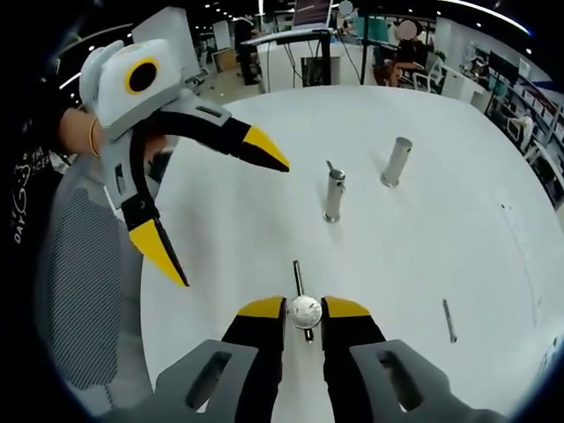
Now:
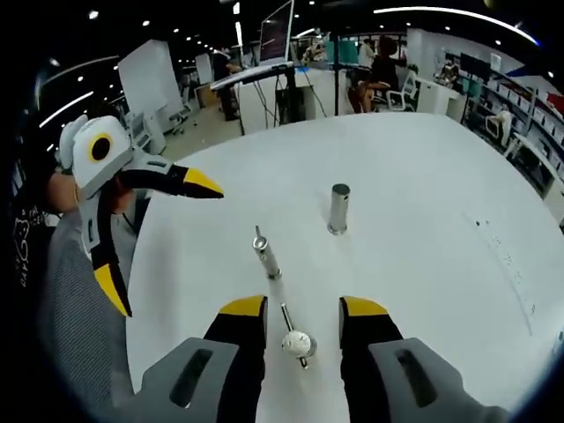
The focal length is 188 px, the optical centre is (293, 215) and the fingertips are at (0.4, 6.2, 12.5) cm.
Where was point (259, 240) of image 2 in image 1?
[336, 172]
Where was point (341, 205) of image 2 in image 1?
[402, 157]
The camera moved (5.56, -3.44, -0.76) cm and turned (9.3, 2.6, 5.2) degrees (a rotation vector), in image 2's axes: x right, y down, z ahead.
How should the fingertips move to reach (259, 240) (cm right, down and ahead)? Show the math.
Same point in image 1: (336, 172)
Lens distortion: small
Corrected for the turn = (336, 172) rotated by (-9.3, -2.6, -5.2) degrees = (324, 200)
Shift in x = 324 - 259 = 65 px
Pixels from centre = 324 - 293 = 31 px
Depth = (focal length · move right - pixels from centre · move ahead) / shift = (188 · 5.56 - 31 · (-0.76)) / 65 = (1045.28 - (-23.56)) / 65 = 1068.84 / 65 = 16.4 cm
Right of the camera = (x - centre x) · depth / focal length = (259 - 293) · 16.4 / 188 = -3.0 cm
Down from the camera = (y - centre y) · depth / focal length = (240 - 215) · 16.4 / 188 = 2.2 cm
Offset = (right, down, depth) - fingertips = (-3.0, 2.2, 16.4) - (0.4, 6.2, 12.5) = (-3.4, -4.0, 3.9) cm
Between the fingers? no
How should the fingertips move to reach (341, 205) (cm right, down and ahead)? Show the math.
Same point in image 1: (402, 157)
Lens distortion: too large to triangulate
Estimated depth ≈ 19.7 cm
Right of the camera = (x - centre x) · depth / focal length = (341 - 293) · 19.7 / 188 = 5.0 cm
Down from the camera = (y - centre y) · depth / focal length = (205 - 215) · 19.7 / 188 = -1.0 cm
Offset = (right, down, depth) - fingertips = (5.0, -1.0, 19.7) - (0.4, 6.2, 12.5) = (4.6, -7.2, 7.2) cm
Between the fingers? no
